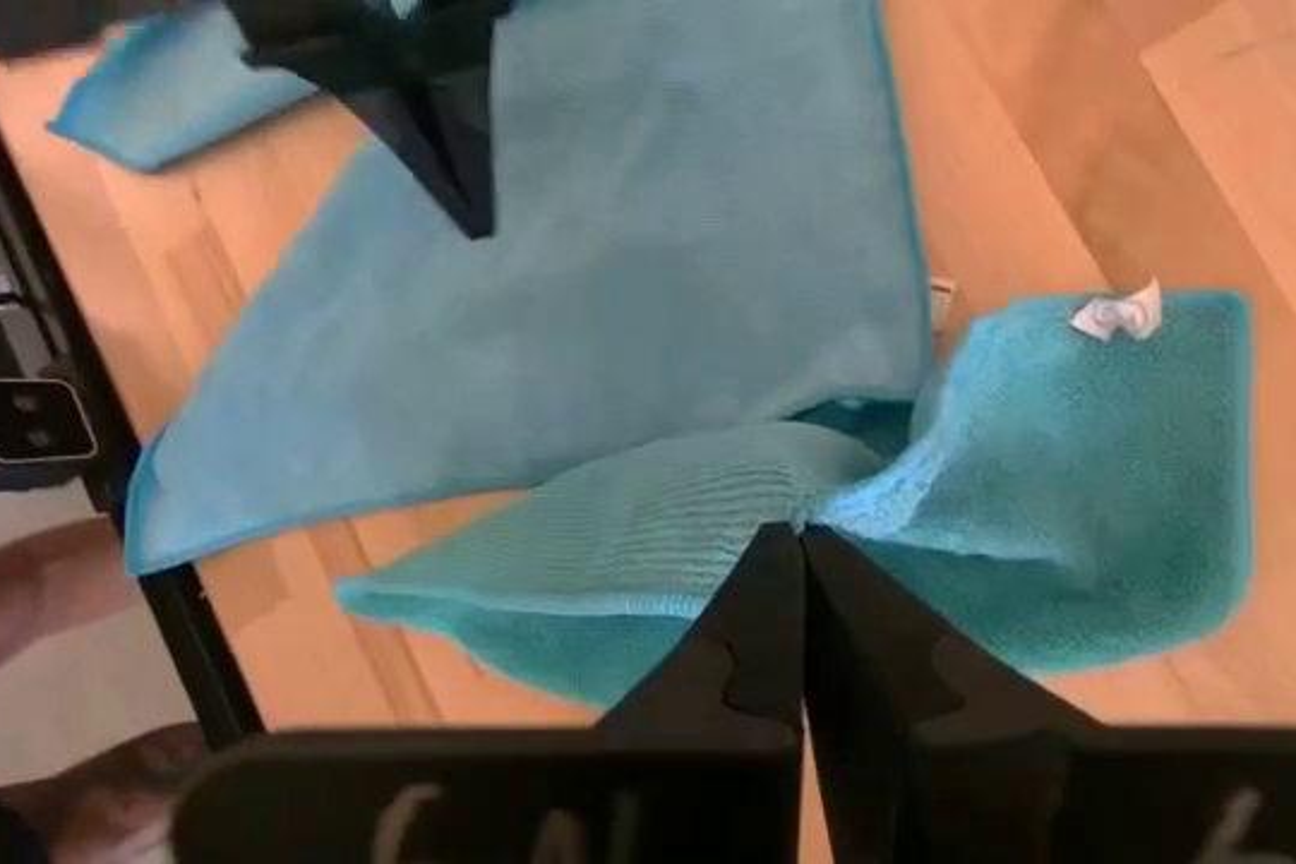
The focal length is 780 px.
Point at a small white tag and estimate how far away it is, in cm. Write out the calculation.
Position in the image: (1131, 313)
Edges: (1083, 331), (1161, 305)
Size in pixels = sqrt((1161 - 1083)^2 + (331 - 305)^2) = 82 px
Physical size ≈ 2.8 cm
Depth = focal length * physical size / size in pixels = 780 * 2.8 / 82 = 26.6 cm
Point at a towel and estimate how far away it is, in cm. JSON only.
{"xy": [687, 298], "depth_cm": 31.7}
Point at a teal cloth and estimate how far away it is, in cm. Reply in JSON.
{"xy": [1100, 514], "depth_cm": 26.4}
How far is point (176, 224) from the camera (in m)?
0.377
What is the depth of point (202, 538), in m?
0.370
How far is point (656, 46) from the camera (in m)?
0.319
